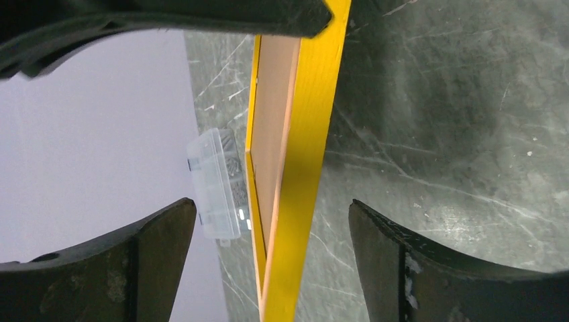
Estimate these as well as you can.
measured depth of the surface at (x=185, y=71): 66.4cm
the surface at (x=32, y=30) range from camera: 8.0cm
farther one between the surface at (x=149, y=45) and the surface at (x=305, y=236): the surface at (x=149, y=45)
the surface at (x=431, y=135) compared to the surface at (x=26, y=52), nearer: the surface at (x=26, y=52)
